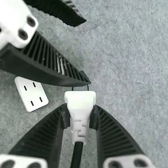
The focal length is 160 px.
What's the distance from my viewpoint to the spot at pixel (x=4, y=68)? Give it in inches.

4 inches.

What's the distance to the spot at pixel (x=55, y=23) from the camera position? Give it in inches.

10 inches.

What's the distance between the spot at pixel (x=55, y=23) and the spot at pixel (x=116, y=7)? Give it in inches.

5 inches.

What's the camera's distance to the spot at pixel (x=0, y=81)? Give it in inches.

9 inches.

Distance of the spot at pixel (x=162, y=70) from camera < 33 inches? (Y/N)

Y.

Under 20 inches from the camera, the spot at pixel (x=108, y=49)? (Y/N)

Y.

